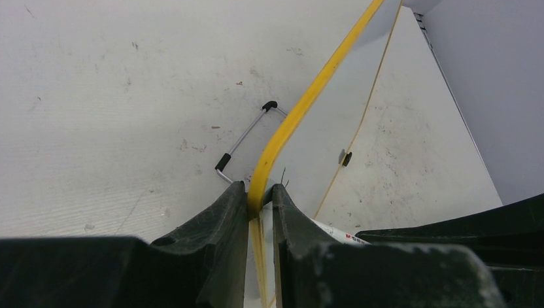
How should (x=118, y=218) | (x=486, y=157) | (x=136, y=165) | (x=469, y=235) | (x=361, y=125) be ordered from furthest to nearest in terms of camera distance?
(x=486, y=157) → (x=361, y=125) → (x=136, y=165) → (x=118, y=218) → (x=469, y=235)

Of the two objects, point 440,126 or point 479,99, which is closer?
point 440,126

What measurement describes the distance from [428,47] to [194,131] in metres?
0.761

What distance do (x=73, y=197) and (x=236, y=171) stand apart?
7.52 inches

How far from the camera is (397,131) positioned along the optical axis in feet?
2.000

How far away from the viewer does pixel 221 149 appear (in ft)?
1.299

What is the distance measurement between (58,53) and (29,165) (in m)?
0.142

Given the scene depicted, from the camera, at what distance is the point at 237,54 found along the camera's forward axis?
470mm

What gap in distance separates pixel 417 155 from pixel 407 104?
5.13 inches

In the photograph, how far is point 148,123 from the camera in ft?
1.179

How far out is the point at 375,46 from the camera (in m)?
0.273

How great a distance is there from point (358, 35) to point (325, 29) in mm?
466

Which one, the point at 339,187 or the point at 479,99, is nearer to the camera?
the point at 339,187

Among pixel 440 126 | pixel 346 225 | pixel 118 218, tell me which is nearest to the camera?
pixel 118 218

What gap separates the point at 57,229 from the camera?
278 mm

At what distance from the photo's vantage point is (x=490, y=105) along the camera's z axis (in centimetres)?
78.3

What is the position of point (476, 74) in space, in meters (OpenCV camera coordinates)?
(0.581, -0.227, 0.805)

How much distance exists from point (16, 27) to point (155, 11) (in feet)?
0.559

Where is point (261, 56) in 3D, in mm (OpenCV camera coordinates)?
(-19, -169, 493)

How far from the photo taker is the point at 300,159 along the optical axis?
0.569ft

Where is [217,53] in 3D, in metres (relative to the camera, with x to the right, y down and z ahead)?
(-0.087, -0.159, 0.451)

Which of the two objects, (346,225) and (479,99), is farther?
(479,99)

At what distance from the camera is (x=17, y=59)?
12.31 inches
